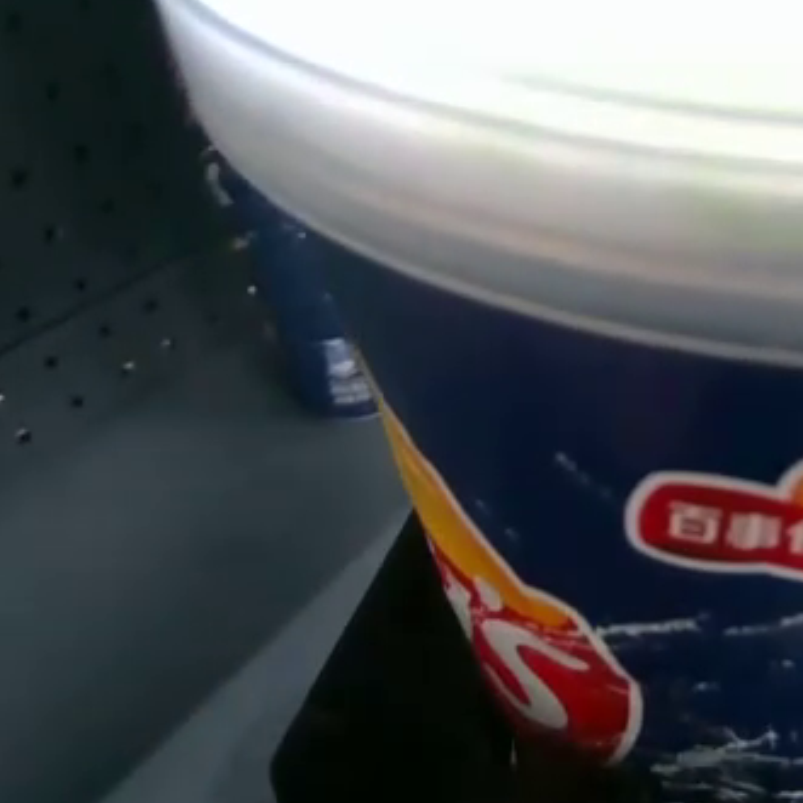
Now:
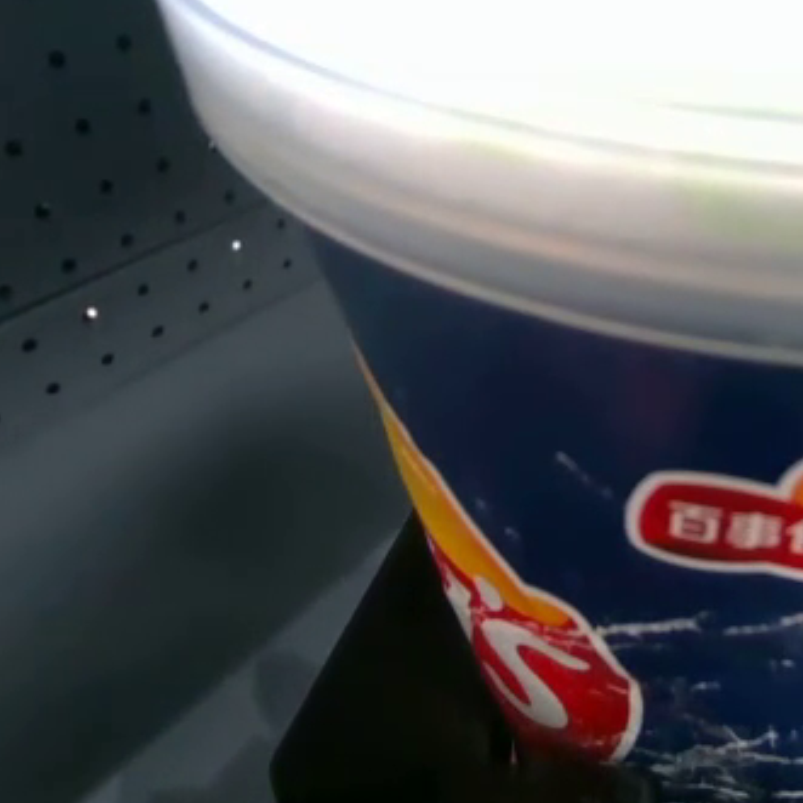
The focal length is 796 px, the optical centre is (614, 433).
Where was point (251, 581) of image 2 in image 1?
[263, 574]
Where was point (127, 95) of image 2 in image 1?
[121, 120]
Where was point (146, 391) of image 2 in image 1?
[163, 401]
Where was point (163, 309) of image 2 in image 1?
[174, 322]
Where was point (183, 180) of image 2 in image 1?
[182, 197]
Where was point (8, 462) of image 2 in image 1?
[37, 474]
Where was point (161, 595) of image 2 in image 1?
[180, 591]
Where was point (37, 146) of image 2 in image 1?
[40, 175]
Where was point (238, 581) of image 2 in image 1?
[251, 575]
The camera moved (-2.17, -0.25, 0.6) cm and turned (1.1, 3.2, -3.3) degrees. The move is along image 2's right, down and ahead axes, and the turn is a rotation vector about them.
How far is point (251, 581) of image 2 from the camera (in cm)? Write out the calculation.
Match in image 1: (263, 574)
Lens distortion: small
Corrected for the turn = (263, 574) rotated by (-1.1, -3.2, 3.3) degrees = (199, 571)
Disparity in x = 199 − 251 = -52 px
Pixels from centre = 199 − 614 = -415 px
Depth = (focal length × move right − pixels from centre × move ahead) ÷ disparity = (796 × (-2.17) − (-415) × 0.6) ÷ (-52) = (-1727.32 − (-249)) ÷ (-52) = -1478.32 ÷ (-52) = 28.4 cm
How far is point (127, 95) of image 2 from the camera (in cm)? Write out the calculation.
Match in image 1: (121, 120)
Lens distortion: small
Corrected for the turn = (121, 120) rotated by (-1.1, -3.2, 3.3) degrees = (81, 97)
Disparity in x = 81 − 127 = -46 px
Pixels from centre = 81 − 614 = -533 px
Depth = (focal length × move right − pixels from centre × move ahead) ÷ disparity = (796 × (-2.17) − (-533) × 0.6) ÷ (-46) = (-1727.32 − (-319.8)) ÷ (-46) = -1407.52 ÷ (-46) = 30.6 cm
